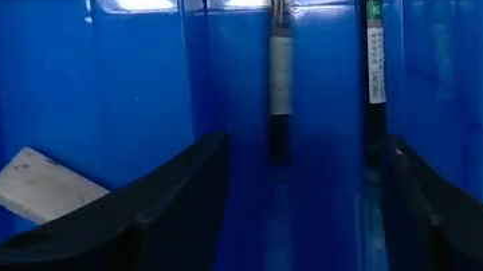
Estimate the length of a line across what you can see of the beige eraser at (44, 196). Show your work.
Physical span ≈ 2.3 cm
Endpoints: (31, 221), (62, 165)
Apparent span = sqrt((62 - 31)^2 + (221 - 165)^2) = 64 px
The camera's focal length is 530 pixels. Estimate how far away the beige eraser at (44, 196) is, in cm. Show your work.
Distance from the camera = focal length * physical span / apparent span = 530 * 2.3 / 64 = 19.0 cm
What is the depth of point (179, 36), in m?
0.206
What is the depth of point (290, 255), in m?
0.223
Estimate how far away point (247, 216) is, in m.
0.219
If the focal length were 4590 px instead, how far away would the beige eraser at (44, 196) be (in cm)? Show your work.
Distance from the camera = focal length * physical span / apparent span = 4590 * 2.3 / 64 = 165.0 cm
